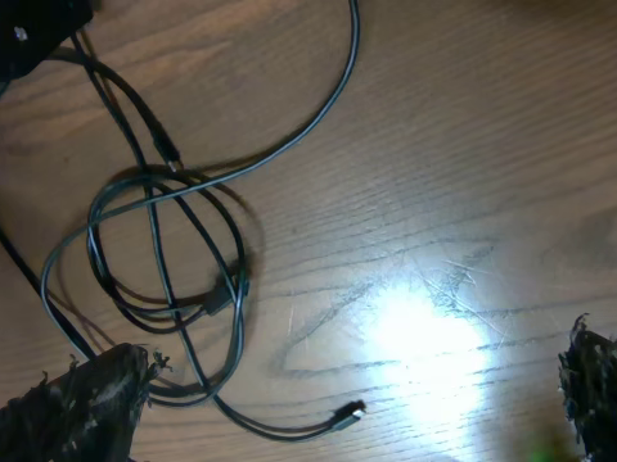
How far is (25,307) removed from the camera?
15.15 inches

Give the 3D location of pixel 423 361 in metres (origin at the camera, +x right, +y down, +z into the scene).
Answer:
(0.081, 0.092, 0.287)

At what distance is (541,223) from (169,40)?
0.877 ft

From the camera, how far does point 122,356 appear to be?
9.1 centimetres

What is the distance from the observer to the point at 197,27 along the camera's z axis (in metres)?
0.28

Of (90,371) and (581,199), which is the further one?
(581,199)

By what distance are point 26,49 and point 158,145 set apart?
0.288ft

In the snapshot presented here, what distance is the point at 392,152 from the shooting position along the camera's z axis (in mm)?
258

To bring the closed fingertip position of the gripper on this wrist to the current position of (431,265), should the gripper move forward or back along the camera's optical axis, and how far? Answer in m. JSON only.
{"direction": "forward", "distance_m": 0.174}

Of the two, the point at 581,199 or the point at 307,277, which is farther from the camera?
the point at 307,277

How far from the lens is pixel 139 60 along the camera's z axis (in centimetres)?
29.4

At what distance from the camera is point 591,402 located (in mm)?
80

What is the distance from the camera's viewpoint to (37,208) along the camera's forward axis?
1.156ft

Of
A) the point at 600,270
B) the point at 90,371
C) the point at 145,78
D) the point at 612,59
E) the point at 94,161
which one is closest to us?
the point at 90,371

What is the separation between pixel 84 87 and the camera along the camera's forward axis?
312mm

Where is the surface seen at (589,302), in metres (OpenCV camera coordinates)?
(0.175, 0.045, 0.244)

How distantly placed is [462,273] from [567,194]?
0.08 m

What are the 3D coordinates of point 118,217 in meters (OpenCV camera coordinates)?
(-0.144, -0.010, 0.331)

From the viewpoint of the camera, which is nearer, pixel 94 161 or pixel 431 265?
pixel 431 265

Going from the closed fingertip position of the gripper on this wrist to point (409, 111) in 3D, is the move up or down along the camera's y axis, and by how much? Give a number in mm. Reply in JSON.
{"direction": "up", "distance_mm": 107}

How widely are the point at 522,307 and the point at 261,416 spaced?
0.715ft

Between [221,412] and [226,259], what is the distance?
13.3 cm

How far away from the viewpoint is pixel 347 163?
0.27 m

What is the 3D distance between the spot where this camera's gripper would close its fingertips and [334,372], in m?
0.23

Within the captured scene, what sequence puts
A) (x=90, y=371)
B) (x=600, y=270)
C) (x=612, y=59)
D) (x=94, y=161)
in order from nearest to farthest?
(x=90, y=371) < (x=612, y=59) < (x=600, y=270) < (x=94, y=161)

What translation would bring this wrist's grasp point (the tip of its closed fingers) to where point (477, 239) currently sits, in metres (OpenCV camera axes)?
(0.099, -0.029, 0.161)

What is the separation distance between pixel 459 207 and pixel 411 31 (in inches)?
4.28
